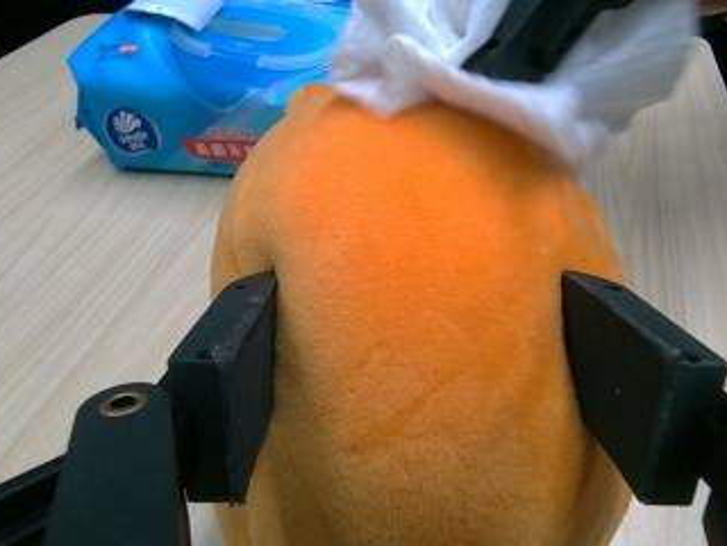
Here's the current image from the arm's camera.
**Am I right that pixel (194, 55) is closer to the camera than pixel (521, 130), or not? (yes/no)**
No.

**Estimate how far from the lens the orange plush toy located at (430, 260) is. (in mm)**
86mm.

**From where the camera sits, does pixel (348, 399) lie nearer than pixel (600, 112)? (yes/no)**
Yes.

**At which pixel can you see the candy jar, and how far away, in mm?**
I can't tell, because I don't see any candy jar.

